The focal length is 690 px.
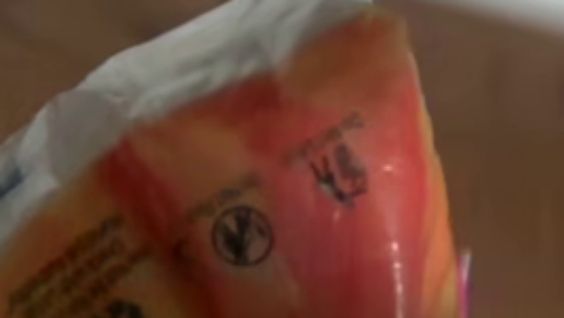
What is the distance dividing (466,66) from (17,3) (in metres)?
0.389

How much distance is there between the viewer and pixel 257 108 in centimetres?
7.3

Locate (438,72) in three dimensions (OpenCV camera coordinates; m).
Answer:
(0.144, -0.079, 0.620)

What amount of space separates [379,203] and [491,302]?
546 millimetres

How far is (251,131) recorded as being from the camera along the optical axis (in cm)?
7.2

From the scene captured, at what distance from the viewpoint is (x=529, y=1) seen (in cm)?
68.3

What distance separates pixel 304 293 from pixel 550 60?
685mm

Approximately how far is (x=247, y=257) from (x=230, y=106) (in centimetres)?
1.6

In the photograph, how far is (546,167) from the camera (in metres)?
0.645

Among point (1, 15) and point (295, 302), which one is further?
point (1, 15)

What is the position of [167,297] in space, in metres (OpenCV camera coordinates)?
(-0.011, 0.014, 0.068)

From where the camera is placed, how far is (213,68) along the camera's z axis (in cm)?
7.9

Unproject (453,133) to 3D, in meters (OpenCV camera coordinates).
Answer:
(0.154, -0.023, 0.609)

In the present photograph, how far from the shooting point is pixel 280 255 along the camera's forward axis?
0.068 m

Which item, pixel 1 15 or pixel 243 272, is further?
pixel 1 15

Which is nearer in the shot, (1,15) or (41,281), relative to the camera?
(41,281)

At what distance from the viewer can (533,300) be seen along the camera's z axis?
0.595 metres

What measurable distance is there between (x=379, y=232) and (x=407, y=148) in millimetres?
10

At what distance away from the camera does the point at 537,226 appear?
0.621 metres

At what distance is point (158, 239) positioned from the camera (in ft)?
0.226
